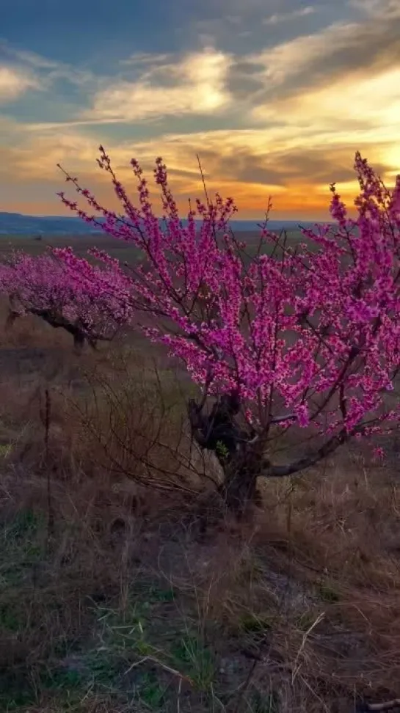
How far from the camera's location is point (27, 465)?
234 inches

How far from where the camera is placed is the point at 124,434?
5648mm

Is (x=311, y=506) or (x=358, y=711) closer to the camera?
(x=358, y=711)

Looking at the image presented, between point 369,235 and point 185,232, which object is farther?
point 185,232

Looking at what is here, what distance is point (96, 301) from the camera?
1803 centimetres

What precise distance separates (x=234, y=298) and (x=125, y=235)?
926 mm

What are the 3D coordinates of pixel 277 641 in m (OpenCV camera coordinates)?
(0.42, 1.54, 3.43)

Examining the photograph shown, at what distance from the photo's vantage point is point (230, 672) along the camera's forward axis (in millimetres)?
3301

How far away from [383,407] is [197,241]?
356 inches

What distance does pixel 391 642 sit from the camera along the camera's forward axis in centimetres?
341

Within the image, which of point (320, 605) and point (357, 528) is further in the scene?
point (357, 528)

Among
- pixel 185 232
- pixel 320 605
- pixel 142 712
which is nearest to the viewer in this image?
pixel 142 712

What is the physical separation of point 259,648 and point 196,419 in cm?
196

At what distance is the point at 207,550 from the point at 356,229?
243 centimetres

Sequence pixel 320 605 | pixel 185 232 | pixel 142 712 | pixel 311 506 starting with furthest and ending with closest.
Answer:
pixel 311 506 > pixel 185 232 > pixel 320 605 > pixel 142 712

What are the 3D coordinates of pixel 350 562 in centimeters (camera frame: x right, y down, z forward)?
(104, 142, 437)

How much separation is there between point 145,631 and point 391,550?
7.99 feet

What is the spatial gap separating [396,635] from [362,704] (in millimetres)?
487

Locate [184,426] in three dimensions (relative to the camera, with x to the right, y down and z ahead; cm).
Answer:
(-16, 75, 677)

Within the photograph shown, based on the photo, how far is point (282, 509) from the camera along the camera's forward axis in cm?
542

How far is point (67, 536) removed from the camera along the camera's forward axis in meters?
4.46

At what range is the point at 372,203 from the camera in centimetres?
350

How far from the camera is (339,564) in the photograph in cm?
438
